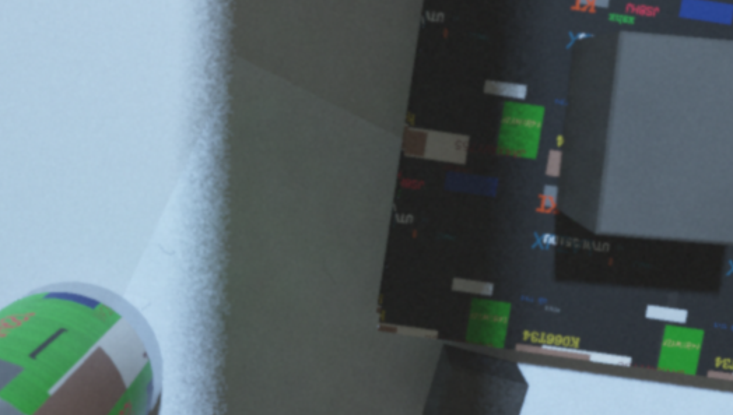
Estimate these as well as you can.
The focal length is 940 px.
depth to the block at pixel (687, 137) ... 0.229 metres.
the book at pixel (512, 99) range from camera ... 0.277 metres.
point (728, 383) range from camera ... 0.314 metres.
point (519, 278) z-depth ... 0.285 metres.
